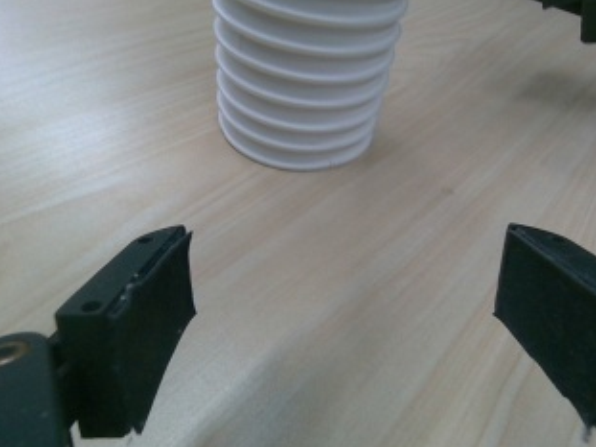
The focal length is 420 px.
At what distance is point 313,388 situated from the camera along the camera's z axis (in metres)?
0.136

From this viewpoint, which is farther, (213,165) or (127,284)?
(213,165)

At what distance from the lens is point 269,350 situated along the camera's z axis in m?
0.144

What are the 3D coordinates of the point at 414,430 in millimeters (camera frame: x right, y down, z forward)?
(37, 66, 131)

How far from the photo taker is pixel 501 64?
337mm

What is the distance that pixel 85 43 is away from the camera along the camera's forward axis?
10.87 inches

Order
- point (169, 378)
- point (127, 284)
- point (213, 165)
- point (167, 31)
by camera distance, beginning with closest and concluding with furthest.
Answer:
point (127, 284)
point (169, 378)
point (213, 165)
point (167, 31)

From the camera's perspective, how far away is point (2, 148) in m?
0.197

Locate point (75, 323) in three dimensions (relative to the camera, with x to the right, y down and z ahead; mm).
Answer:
(-34, 15, 64)

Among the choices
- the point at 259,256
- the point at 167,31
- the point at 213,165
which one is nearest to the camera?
the point at 259,256

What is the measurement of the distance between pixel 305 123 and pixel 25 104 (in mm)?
152

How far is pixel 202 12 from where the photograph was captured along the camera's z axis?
333 mm

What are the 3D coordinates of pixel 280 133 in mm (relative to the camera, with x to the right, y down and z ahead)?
(-8, -43, 197)

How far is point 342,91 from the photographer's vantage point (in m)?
0.186

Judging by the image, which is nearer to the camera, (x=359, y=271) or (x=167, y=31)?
(x=359, y=271)

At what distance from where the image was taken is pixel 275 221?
0.609 feet

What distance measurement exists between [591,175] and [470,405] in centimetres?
17.9

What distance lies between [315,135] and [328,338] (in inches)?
3.82

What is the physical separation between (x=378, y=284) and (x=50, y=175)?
6.03 inches

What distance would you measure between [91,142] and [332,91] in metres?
0.122

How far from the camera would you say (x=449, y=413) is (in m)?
0.136

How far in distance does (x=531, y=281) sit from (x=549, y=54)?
0.370m

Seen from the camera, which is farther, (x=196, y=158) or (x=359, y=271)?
(x=196, y=158)
